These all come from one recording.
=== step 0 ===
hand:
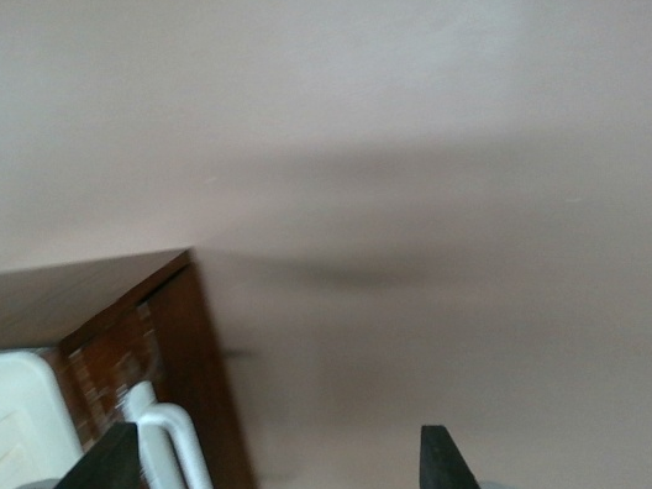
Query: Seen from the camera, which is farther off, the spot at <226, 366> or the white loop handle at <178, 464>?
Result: spot at <226, 366>
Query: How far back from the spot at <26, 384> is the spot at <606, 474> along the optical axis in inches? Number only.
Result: 8.5
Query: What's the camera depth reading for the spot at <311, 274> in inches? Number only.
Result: 19.0
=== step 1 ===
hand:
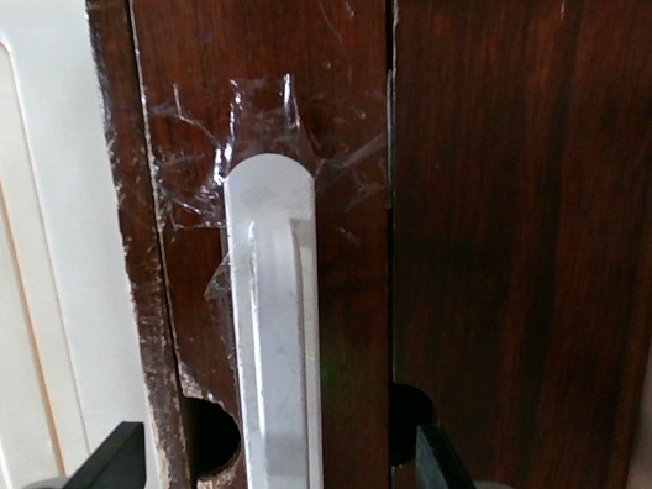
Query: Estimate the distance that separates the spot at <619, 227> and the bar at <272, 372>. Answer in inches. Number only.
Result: 5.7
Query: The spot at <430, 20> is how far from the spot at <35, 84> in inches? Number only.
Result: 5.2
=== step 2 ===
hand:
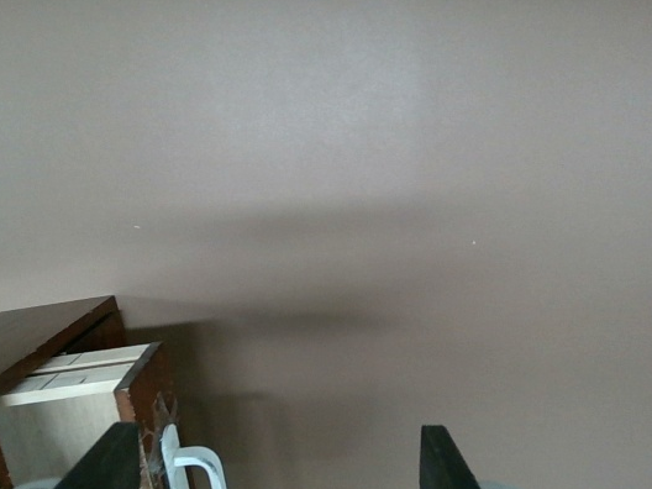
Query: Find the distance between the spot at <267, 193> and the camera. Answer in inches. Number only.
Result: 18.3
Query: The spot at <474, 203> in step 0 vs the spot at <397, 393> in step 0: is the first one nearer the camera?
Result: yes
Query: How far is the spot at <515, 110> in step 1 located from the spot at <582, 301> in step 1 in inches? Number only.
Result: 3.3
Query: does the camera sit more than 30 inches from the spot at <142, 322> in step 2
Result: no
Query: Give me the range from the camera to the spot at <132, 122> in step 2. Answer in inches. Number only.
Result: 17.6
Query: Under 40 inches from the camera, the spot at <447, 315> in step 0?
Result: yes
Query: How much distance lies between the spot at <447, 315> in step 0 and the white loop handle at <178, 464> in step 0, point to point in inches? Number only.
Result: 11.0
